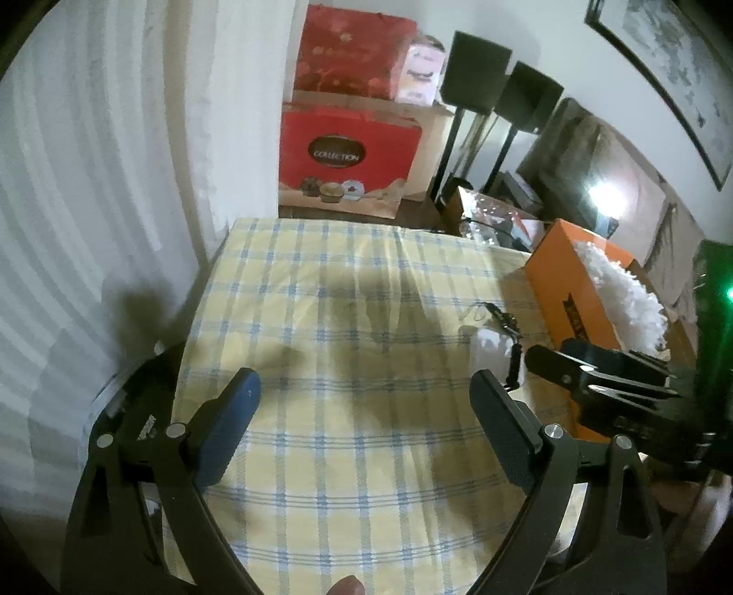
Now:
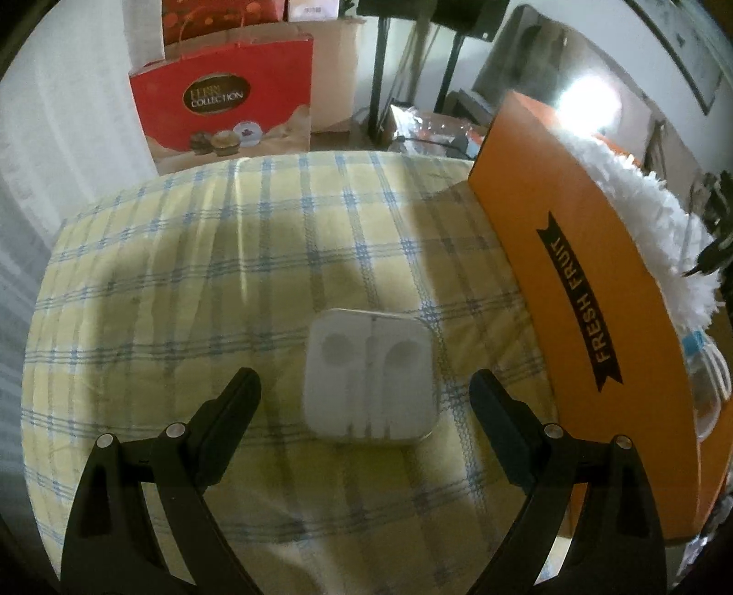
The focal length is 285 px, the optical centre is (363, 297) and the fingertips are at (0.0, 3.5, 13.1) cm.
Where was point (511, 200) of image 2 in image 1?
[549, 284]
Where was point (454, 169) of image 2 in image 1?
[516, 258]
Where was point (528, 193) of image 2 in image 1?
[558, 281]
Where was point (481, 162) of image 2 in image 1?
[534, 259]
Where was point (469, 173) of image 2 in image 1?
[525, 262]
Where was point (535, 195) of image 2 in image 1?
[562, 283]
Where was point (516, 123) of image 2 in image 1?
[558, 242]
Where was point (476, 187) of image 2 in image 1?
[529, 273]
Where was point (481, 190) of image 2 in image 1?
[531, 275]
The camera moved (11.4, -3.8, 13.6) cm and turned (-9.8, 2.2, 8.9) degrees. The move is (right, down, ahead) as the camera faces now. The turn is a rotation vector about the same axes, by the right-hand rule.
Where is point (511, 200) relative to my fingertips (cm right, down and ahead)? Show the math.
Same point in image 1: (549, 284)
Lens distortion: too large to triangulate
Depth by eye ≈ 16.8 cm
Right of the camera ≈ 10.1 cm
Down from the camera ≈ -6.6 cm
From the fingertips = (right, down, depth) - fingertips = (10.1, -6.6, 16.8) - (0.0, 3.5, 13.1) = (10.1, -10.1, 3.7) cm
Between the fingers? no
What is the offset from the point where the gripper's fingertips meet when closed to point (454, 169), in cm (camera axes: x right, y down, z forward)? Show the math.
Same point in image 1: (516, 258)
Lens distortion: too large to triangulate
Depth by eye ≈ 22.9 cm
Right of the camera ≈ 8.2 cm
Down from the camera ≈ -11.6 cm
From the fingertips = (right, down, depth) - fingertips = (8.2, -11.6, 22.9) - (0.0, 3.5, 13.1) = (8.2, -15.1, 9.8) cm
Between the fingers? no
